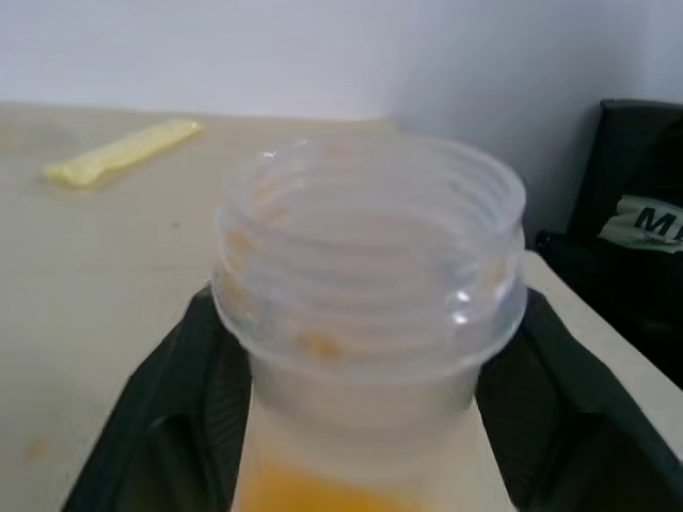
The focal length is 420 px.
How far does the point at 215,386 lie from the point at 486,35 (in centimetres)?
83.4

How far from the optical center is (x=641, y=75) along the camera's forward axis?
0.79m

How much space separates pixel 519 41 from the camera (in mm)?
738

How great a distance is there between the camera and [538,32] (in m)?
0.73

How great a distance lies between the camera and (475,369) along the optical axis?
0.240 feet

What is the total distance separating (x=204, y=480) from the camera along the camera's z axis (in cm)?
6.4

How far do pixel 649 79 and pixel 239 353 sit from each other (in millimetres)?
1015

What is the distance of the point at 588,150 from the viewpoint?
0.84m

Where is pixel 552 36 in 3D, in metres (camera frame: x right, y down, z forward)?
(0.383, -0.388, 0.739)

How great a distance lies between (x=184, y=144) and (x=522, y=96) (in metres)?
0.61

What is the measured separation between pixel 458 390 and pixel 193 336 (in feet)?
0.15

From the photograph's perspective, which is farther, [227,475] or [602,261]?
[602,261]

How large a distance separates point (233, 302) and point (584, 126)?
934 mm

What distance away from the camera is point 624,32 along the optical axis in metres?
0.75

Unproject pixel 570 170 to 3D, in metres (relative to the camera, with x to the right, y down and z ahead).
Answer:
(0.484, -0.176, 0.864)

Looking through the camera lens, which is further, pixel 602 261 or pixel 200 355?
pixel 602 261

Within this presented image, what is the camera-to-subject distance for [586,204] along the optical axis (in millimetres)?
875

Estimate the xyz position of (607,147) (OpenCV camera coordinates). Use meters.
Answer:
(0.524, -0.208, 0.804)

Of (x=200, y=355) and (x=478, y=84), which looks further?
(x=478, y=84)

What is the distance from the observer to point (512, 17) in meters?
0.73

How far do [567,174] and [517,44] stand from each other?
0.29m
